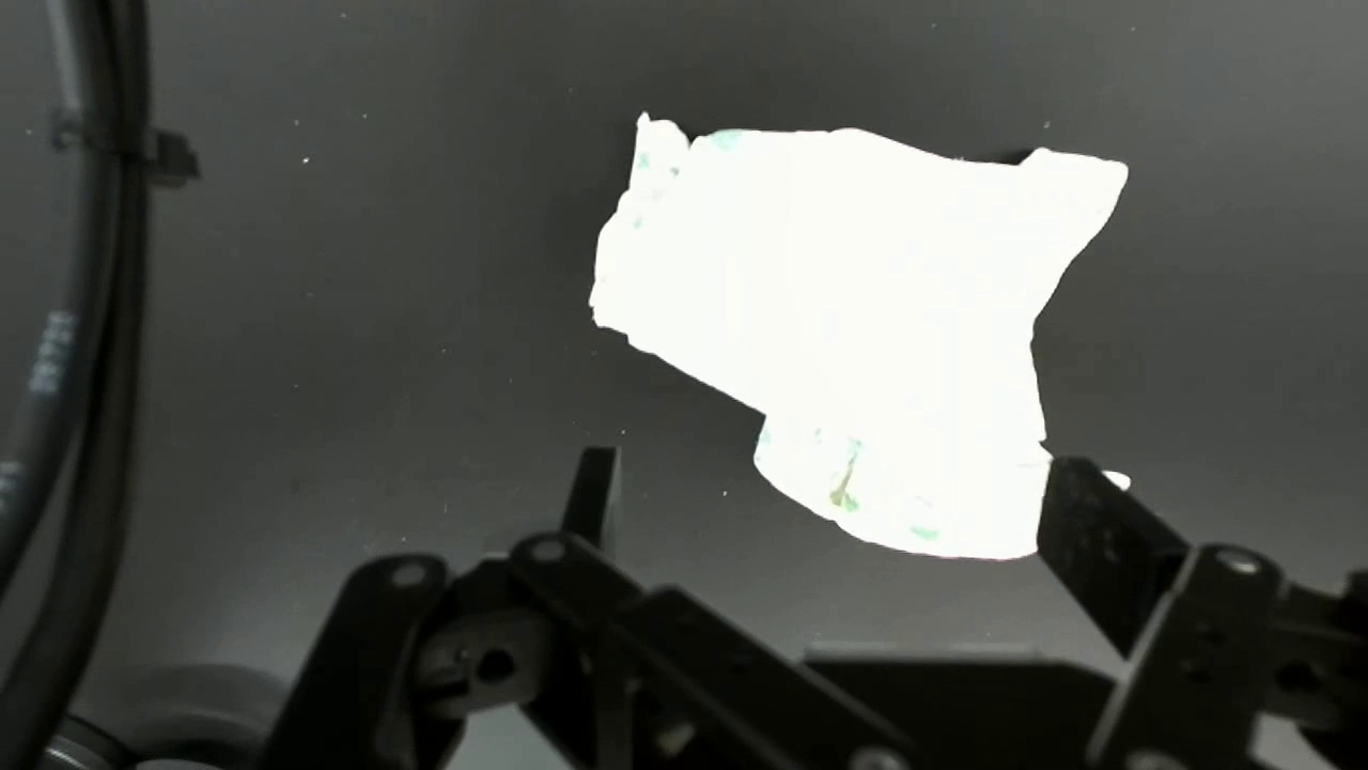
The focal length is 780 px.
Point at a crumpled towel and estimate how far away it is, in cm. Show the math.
Pixel: (875, 288)
Edges: (597, 254), (1032, 362)
Span in pixels = sqrt((1032 - 597)^2 + (362 - 254)^2) = 448 px
True span: about 17.4 cm
Depth = focal length * true span / span in pixels = 780 * 17.4 / 448 = 30.3 cm
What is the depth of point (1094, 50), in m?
0.27
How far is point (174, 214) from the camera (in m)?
0.29
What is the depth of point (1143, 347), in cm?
33.0
